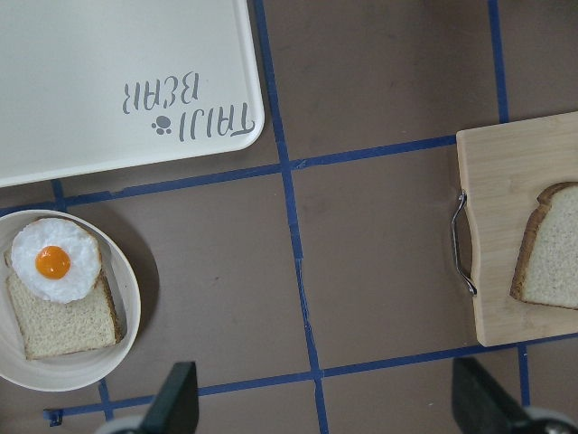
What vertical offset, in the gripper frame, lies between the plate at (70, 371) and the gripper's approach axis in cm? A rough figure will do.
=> down: 14 centimeters
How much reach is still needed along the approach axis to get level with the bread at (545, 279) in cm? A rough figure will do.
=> 28 centimeters
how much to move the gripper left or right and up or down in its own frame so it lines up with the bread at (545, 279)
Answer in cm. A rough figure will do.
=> right: 26 centimeters, then down: 3 centimeters
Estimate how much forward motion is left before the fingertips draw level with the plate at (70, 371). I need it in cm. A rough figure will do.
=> 29 centimeters
